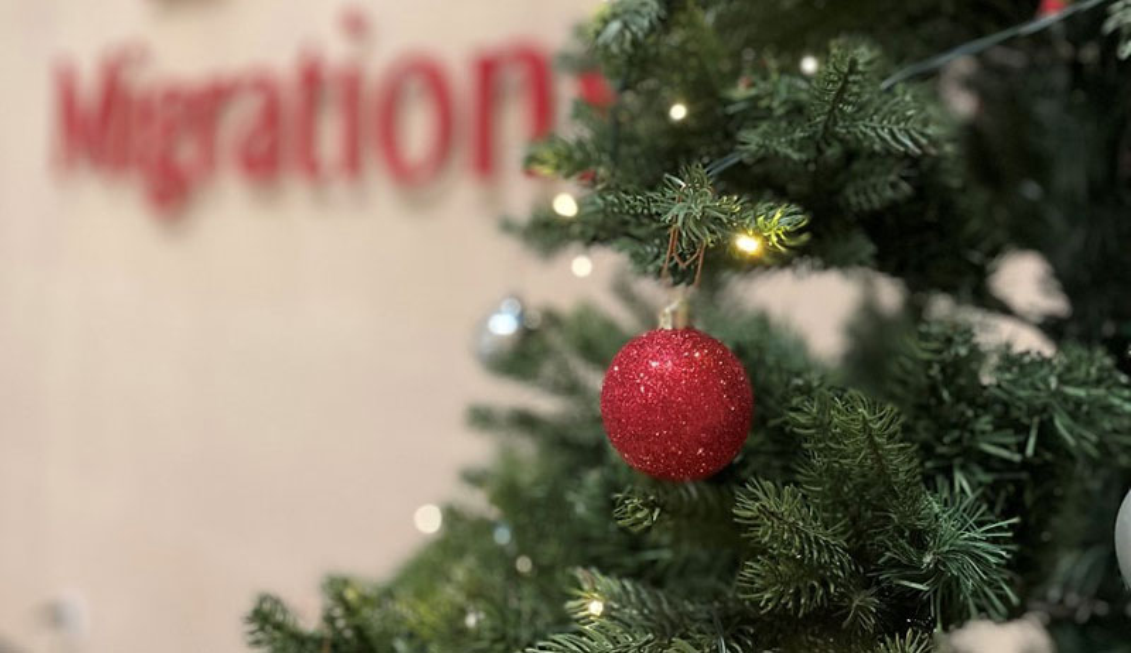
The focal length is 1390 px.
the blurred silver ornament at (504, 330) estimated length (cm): 4.6
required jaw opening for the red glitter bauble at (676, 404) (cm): 6.3
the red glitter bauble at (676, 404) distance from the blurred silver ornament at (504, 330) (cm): 33.6
